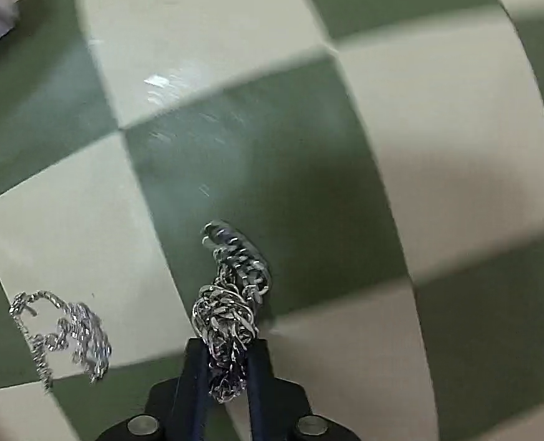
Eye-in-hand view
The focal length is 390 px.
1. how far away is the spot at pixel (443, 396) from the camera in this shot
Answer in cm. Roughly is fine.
13 centimeters
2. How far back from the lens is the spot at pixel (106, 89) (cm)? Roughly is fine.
13 centimeters
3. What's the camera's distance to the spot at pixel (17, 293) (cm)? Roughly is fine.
14 centimeters
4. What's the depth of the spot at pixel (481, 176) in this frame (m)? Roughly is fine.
0.13 meters
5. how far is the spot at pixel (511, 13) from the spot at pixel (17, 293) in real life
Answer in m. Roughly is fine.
0.24 meters
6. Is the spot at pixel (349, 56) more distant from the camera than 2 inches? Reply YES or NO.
YES
